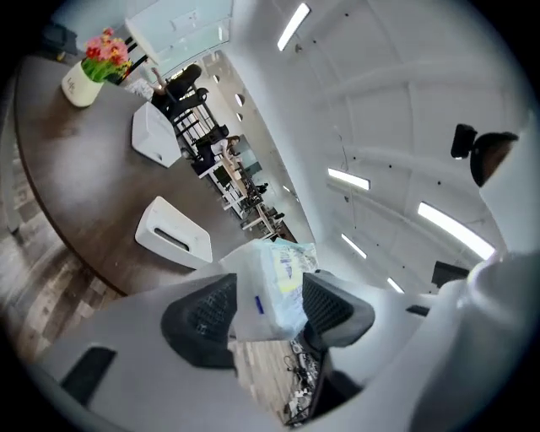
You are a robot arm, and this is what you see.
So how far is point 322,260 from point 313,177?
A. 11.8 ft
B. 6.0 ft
A.
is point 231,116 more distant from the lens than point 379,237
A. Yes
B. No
A.
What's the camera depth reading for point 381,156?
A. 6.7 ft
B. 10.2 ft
A.
